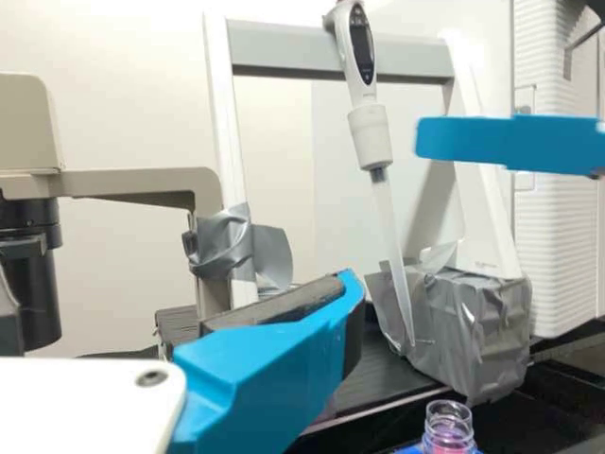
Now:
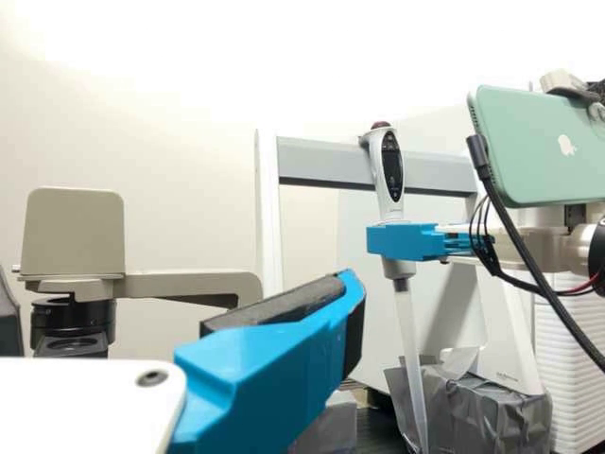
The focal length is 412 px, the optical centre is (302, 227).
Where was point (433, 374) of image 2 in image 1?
[413, 271]
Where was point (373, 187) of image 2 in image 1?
[342, 74]
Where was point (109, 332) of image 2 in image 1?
[51, 235]
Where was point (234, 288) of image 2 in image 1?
[189, 185]
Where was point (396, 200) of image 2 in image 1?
[368, 83]
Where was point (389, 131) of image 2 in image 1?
[357, 4]
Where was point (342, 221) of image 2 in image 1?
[317, 134]
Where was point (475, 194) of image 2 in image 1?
[452, 79]
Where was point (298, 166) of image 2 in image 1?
[253, 52]
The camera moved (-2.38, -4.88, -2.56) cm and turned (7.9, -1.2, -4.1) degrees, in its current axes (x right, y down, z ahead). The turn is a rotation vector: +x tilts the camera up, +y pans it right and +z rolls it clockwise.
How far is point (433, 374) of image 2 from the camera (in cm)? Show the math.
In image 1: (413, 271)
Lens distortion: small
Without the rotation = (413, 271) rotated by (-7.9, 1.2, 4.1) degrees = (420, 339)
Shift in y = 339 - 374 = -35 px
Pixels from centre = 339 - 227 = 112 px
Depth = (focal length · move down - pixels from centre · move ahead) / shift = (412 · (-4.88) - 112 · (-2.56)) / (-35) = (-2010.56 - (-286.72)) / (-35) = -1723.84 / (-35) = 49.3 cm
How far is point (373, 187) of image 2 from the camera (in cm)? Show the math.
In image 1: (342, 74)
Lens distortion: small
Without the rotation = (342, 74) rotated by (-7.9, 1.2, 4.1) degrees = (357, 139)
Shift in y = 139 - 187 = -48 px
Pixels from centre = 139 - 227 = -88 px
Depth = (focal length · move down - pixels from centre · move ahead) / shift = (412 · (-4.88) - (-88) · (-2.56)) / (-48) = (-2010.56 - 225.28) / (-48) = -2235.84 / (-48) = 46.6 cm
